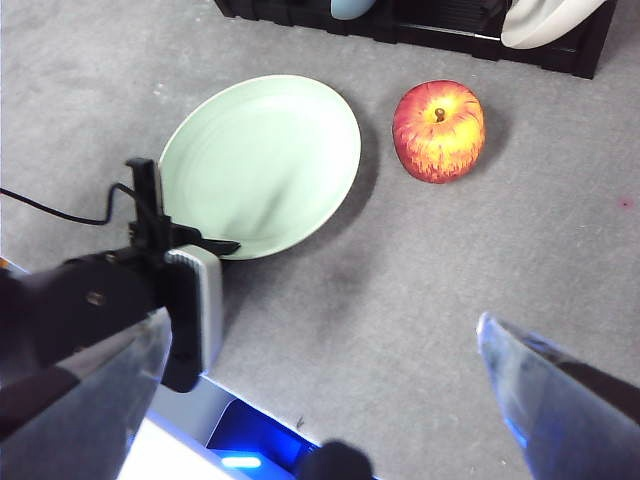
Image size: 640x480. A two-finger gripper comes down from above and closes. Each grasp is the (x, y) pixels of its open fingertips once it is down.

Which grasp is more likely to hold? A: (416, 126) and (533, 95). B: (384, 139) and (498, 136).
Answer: B

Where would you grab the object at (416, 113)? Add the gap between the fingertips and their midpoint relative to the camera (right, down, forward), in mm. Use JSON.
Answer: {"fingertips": [[382, 148], [498, 125]], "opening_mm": 89, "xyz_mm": [87, -80, 357]}

